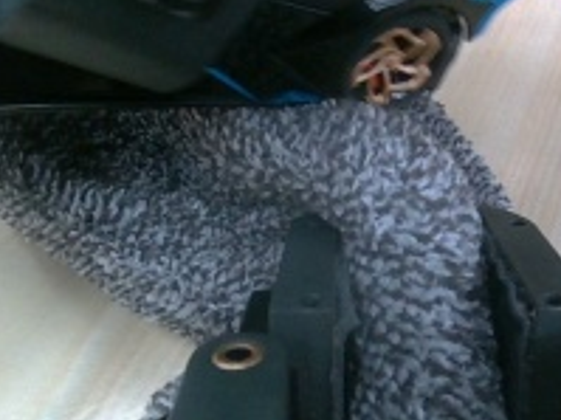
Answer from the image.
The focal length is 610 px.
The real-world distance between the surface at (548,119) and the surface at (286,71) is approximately 10.6 cm.
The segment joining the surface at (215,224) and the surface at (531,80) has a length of 12.6 cm.
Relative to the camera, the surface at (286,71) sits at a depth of 10.2 cm.
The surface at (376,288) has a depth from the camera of 8.6 cm.
